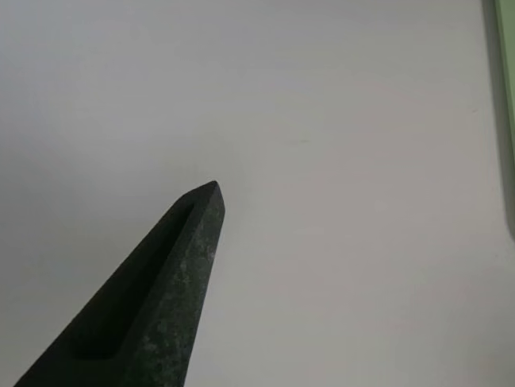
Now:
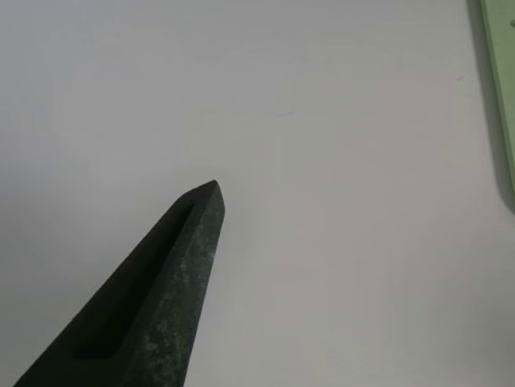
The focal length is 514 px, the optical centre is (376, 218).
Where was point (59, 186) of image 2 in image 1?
[80, 211]
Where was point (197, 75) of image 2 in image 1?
[216, 102]
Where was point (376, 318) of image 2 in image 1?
[382, 348]
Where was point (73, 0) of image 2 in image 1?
[96, 23]
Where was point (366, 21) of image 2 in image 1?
[383, 49]
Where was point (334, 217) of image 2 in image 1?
[344, 248]
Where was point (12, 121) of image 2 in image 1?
[36, 146]
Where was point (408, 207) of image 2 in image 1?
[417, 240]
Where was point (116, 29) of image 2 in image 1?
[137, 53]
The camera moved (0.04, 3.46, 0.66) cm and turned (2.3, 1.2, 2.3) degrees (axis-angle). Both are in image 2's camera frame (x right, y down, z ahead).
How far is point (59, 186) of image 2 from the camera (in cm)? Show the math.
In image 1: (80, 211)
Lens distortion: small
Without the rotation = (80, 211) rotated by (-2.3, -1.2, -2.3) degrees = (66, 244)
Disparity in y = 244 - 186 = 58 px
Pixels from centre = 244 - 218 = 26 px
Depth = (focal length * move down - pixels from centre * move ahead) / disparity = (514 * 3.46 - 26 * 0.66) / 58 = (1778.44 - 17.16) / 58 = 1761.28 / 58 = 30.4 cm
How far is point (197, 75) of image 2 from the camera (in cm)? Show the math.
In image 1: (216, 102)
Lens distortion: small
Without the rotation = (216, 102) rotated by (-2.3, -1.2, -2.3) degrees = (201, 129)
Disparity in y = 129 - 75 = 54 px
Pixels from centre = 129 - 218 = -89 px
Depth = (focal length * move down - pixels from centre * move ahead) / disparity = (514 * 3.46 - (-89) * 0.66) / 54 = (1778.44 - (-58.74)) / 54 = 1837.18 / 54 = 34.0 cm
